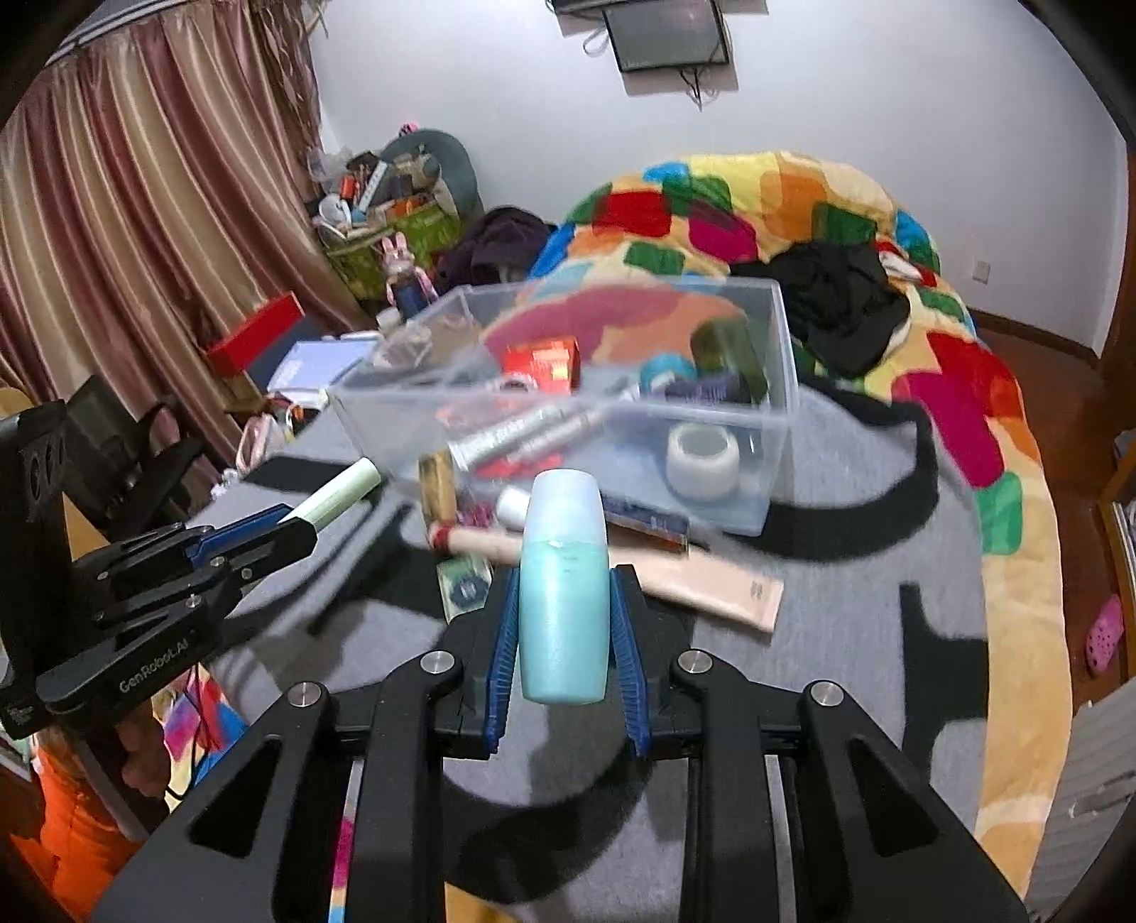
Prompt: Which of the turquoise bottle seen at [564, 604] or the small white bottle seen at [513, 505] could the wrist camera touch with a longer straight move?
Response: The small white bottle

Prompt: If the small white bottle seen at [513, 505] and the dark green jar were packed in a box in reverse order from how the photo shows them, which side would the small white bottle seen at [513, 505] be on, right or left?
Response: Right

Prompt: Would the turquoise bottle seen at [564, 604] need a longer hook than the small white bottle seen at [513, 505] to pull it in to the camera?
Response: No

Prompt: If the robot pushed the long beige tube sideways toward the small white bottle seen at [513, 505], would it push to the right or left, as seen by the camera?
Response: Left

